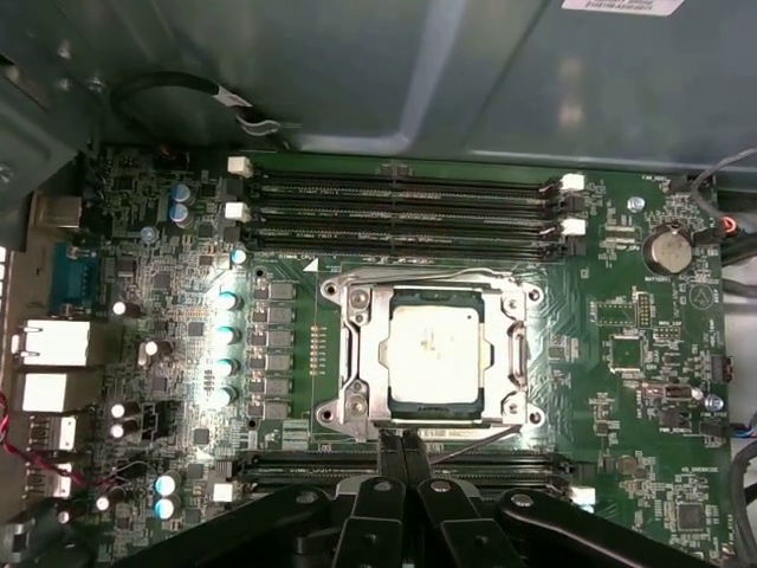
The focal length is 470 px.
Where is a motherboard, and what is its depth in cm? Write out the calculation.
Pixel: (303, 304)
Opposite edges: (119, 355), (724, 351)
Span in pixels = sqrt((724 - 119)**2 + (355 - 351)**2) = 605 px
Physical span ~ 28.5 cm
Depth = focal length * physical span / span in pixels = 470 * 28.5 / 605 = 22.1 cm
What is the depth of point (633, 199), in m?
0.229
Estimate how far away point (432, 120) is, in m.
0.190
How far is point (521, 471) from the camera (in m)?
0.209
